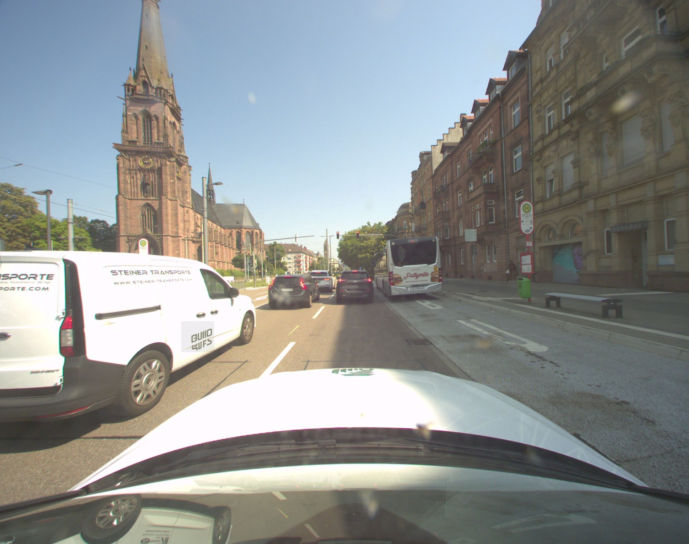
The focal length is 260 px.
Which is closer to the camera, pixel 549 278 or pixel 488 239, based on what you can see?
pixel 549 278

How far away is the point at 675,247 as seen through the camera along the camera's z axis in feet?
33.5

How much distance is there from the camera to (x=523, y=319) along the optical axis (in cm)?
690

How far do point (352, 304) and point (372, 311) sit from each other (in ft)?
7.94

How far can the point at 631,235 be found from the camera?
12.5 metres

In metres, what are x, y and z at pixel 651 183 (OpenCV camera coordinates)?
(12.97, -3.70, 11.05)

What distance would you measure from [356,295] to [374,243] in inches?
2237

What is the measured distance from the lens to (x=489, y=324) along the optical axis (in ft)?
21.7

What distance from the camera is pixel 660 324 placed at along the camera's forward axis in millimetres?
5195

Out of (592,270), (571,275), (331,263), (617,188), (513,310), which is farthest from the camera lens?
(331,263)

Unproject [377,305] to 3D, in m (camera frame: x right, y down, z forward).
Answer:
(1.28, 1.57, 11.79)

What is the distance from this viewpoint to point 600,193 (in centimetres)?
1315

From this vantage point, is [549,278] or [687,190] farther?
[549,278]

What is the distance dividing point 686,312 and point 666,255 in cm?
639

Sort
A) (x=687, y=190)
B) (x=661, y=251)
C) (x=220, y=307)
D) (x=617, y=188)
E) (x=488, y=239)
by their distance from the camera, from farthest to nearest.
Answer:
(x=488, y=239), (x=617, y=188), (x=661, y=251), (x=687, y=190), (x=220, y=307)

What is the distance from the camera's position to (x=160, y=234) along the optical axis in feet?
203

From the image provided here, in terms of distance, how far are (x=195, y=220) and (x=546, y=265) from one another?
270 feet

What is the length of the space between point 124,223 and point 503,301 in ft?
257

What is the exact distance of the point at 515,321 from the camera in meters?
6.75

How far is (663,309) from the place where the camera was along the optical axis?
7.14 metres

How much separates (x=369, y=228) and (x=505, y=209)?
157 ft

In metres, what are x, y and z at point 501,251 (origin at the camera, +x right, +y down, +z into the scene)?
(13.27, -1.64, 22.44)

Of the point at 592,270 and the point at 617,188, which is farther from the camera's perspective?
the point at 592,270
